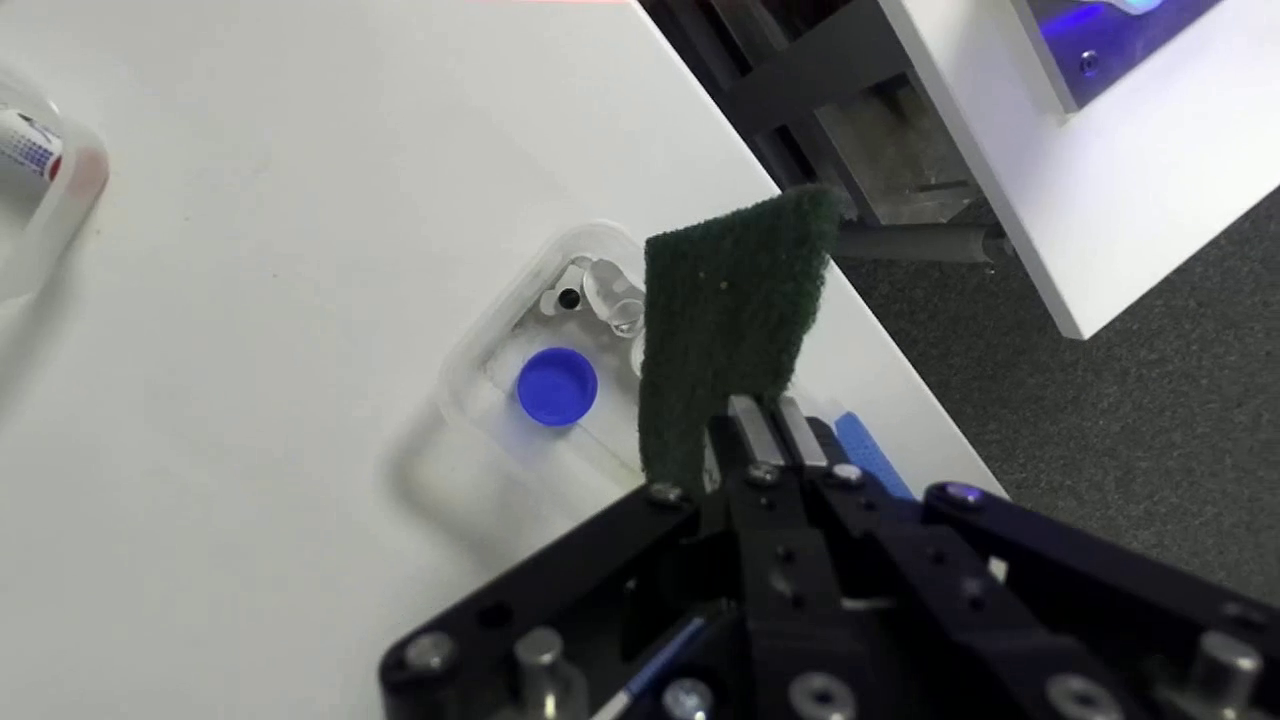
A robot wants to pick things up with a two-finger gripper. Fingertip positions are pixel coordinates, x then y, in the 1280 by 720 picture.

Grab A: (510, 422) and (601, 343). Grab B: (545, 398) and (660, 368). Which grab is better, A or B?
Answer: A

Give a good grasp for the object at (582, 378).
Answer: [[497, 402], [613, 367]]

